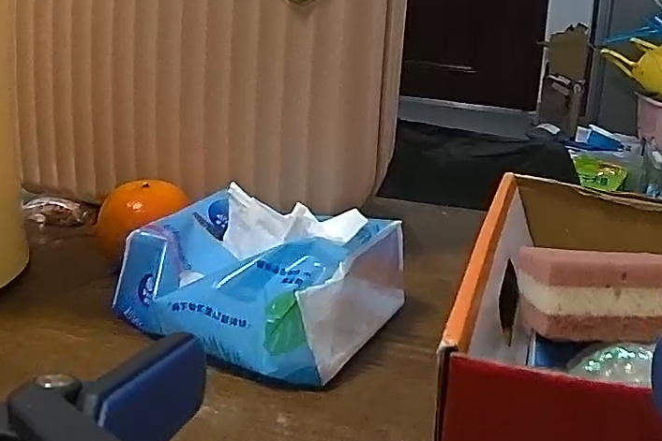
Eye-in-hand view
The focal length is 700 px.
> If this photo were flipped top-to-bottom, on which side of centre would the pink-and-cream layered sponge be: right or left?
right
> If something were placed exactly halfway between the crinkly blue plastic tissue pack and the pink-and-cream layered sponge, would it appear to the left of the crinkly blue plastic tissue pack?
no
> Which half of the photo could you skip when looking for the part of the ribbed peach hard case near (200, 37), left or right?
right
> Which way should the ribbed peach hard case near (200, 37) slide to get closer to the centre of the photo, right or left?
right
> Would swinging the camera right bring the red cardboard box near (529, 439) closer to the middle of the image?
yes
